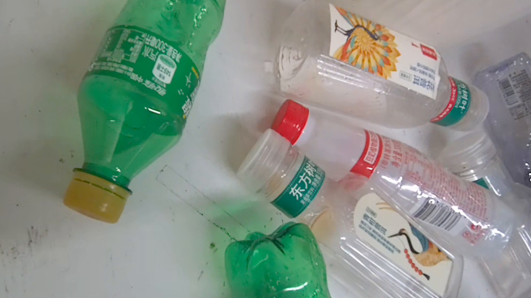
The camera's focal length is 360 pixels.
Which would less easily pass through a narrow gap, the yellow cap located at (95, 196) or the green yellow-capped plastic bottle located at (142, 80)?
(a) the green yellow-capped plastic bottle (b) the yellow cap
a
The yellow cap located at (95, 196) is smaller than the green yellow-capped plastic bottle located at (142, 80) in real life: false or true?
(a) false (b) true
b
